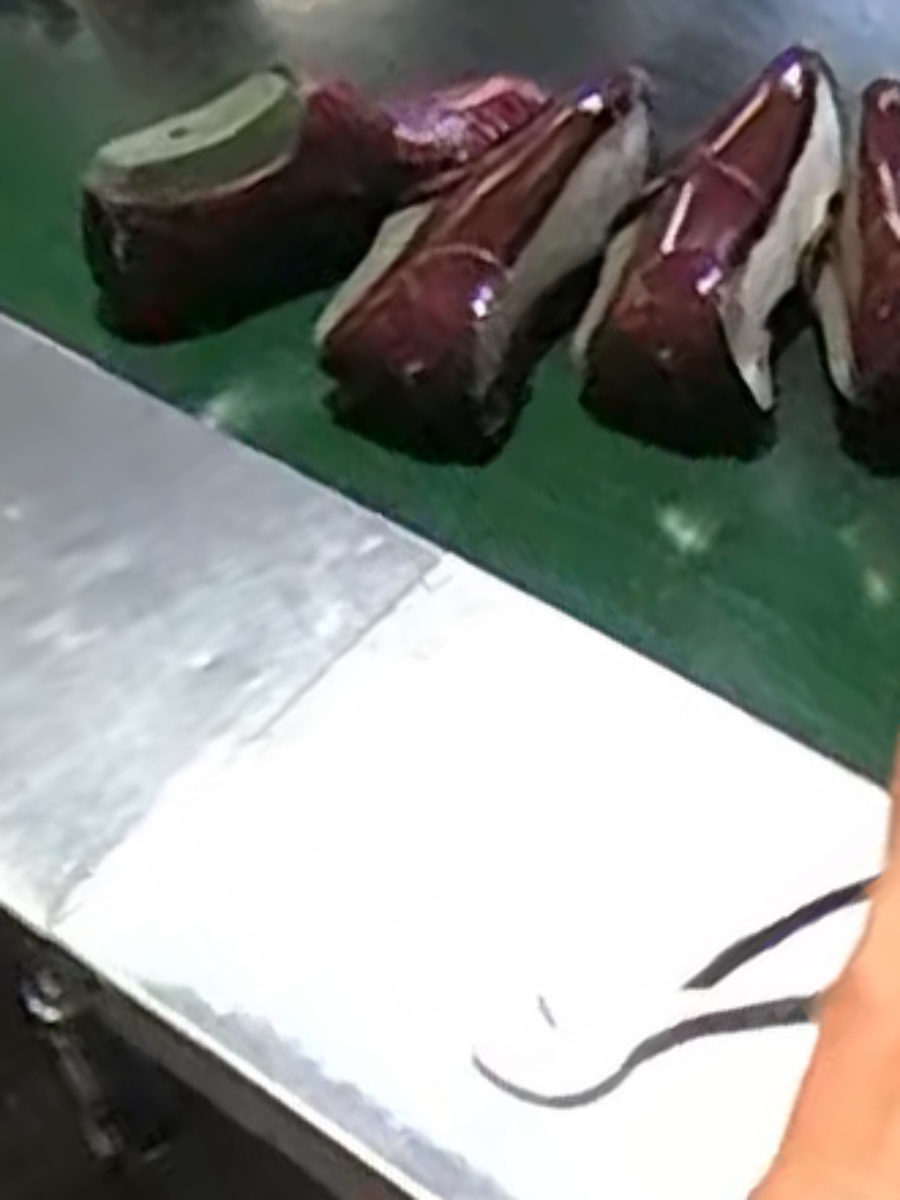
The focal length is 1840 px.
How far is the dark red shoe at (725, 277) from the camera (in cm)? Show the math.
Edge pixels: (794, 45), (680, 454)
Physical span across the view ≈ 21.1 cm
Span in the image = √((794 − 680)² + (454 − 45)²) = 425 px
Depth = focal length × physical span / span in the image = 1840 × 21.1 / 425 = 91.4 cm
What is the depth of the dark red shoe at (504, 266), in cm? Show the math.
Edge pixels: (633, 70), (411, 458)
Physical span across the view ≈ 21.8 cm
Span in the image = √((633 − 411)² + (458 − 70)²) = 447 px
Depth = focal length × physical span / span in the image = 1840 × 21.8 / 447 = 89.7 cm
